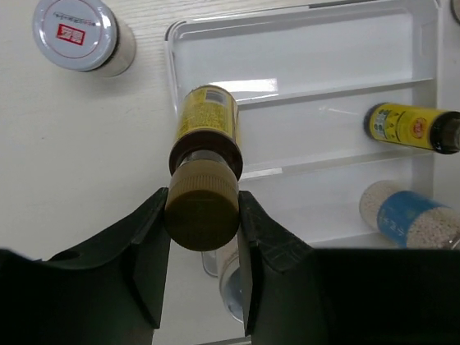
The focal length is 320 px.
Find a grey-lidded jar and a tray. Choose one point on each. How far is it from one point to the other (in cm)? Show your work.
Grey-lidded jar: at (79, 34), depth ≈ 24.7 cm
Tray: at (305, 69), depth ≈ 34.9 cm
Difference in the image plane ≈ 20.3 cm
Depth difference = 34.9 - 24.7 = 10.2 cm
Total distance = √(difference in the image plane² + depth difference²) = √(20.3² + 10.2²) = 22.7 cm
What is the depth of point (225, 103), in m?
0.209
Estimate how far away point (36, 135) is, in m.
0.353
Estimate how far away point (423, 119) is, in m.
0.278
